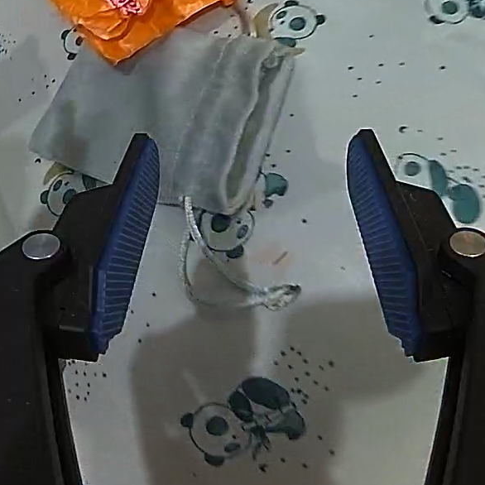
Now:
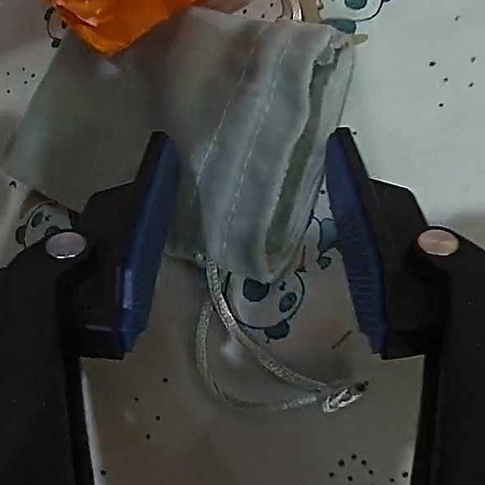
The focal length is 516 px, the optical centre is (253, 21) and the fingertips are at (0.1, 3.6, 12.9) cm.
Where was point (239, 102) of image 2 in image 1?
[209, 92]
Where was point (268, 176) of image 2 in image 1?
[229, 139]
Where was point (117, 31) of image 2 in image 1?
[123, 44]
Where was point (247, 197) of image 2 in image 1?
[214, 153]
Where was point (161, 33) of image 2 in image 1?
[154, 47]
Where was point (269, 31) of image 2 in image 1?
[232, 45]
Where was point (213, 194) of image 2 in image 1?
[190, 153]
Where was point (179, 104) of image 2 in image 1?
[166, 95]
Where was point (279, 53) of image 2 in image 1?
[238, 59]
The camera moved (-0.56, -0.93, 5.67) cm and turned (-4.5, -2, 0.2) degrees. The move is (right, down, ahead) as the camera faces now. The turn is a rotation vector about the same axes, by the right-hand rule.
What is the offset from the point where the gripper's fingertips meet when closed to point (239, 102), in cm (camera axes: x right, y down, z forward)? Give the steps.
In image 1: (209, 92)
Lens distortion: small
Without the rotation = (209, 92) rotated by (4.5, 2, -0.2) degrees = (228, 51)
Shift in y = 51 - 102 = -51 px
Pixels from centre = 51 - 21 = 30 px
Depth = (focal length * move down - pixels from centre * move ahead) / shift = (516 * (-0.93) - 30 * 5.67) / (-51) = (-479.88 - 170.1) / (-51) = -649.98 / (-51) = 12.7 cm
Right of the camera = (x - centre x) * depth / focal length = (239 - 253) * 12.7 / 516 = -0.3 cm
Down from the camera = (y - centre y) * depth / focal length = (102 - 21) * 12.7 / 516 = 2.0 cm
Offset = (right, down, depth) - fingertips = (-0.3, 2.0, 12.7) - (0.1, 3.6, 12.9) = (-0.4, -1.6, -0.2) cm
Would the fingertips close on that exact spot? maybe
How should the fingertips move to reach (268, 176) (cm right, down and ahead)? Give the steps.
In image 1: (229, 139)
Lens distortion: small
Without the rotation = (229, 139) rotated by (4.5, 2, -0.2) degrees = (248, 97)
Shift in y = 97 - 176 = -79 px
Pixels from centre = 97 - 21 = 76 px
Depth = (focal length * move down - pixels from centre * move ahead) / shift = (516 * (-0.93) - 76 * 5.67) / (-79) = (-479.88 - 430.92) / (-79) = -910.8 / (-79) = 11.5 cm
Right of the camera ≈ 0.4 cm
Down from the camera ≈ 3.6 cm
Offset = (right, down, depth) - fingertips = (0.4, 3.6, 11.5) - (0.1, 3.6, 12.9) = (0.3, 0.0, -1.4) cm
Would the fingertips close on that exact spot? yes
